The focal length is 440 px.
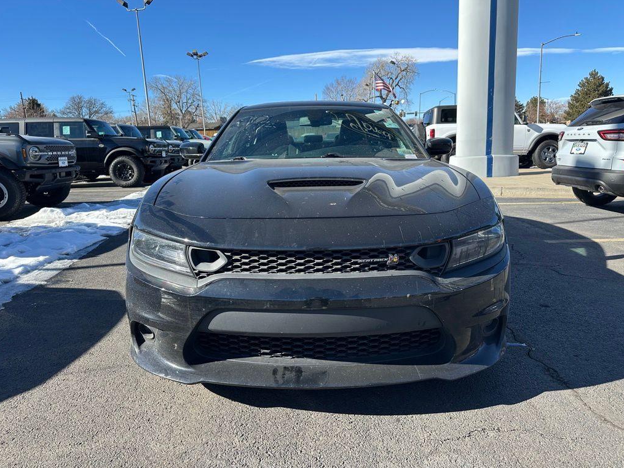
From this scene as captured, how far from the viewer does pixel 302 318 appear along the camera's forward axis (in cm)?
175

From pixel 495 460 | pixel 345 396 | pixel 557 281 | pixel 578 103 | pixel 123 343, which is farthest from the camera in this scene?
pixel 578 103

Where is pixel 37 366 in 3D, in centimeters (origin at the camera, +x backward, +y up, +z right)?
(-250, -75, -154)

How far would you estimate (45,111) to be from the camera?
55452 mm

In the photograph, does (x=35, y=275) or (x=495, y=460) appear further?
(x=35, y=275)

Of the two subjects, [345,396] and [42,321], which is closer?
[345,396]

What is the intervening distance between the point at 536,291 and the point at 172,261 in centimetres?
291

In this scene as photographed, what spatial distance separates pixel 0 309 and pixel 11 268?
3.59 feet

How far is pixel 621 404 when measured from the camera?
2059 millimetres

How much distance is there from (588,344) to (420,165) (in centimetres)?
146

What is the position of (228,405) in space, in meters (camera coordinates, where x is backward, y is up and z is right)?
(-2.10, -0.81, -0.40)

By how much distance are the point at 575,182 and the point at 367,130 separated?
483 cm

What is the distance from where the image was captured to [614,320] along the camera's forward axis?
298 cm

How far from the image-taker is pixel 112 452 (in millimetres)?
1809

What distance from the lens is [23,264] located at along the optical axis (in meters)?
4.36

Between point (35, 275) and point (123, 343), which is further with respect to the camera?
point (35, 275)

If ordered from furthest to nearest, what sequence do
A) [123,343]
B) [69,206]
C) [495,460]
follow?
[69,206], [123,343], [495,460]

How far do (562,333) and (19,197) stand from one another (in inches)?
301

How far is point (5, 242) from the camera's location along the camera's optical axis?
524 cm

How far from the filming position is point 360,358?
1873 mm

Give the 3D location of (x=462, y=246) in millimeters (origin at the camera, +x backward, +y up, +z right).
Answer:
(-1911, -56, 647)

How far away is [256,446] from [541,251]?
4.04 metres

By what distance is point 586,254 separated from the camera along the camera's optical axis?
182 inches
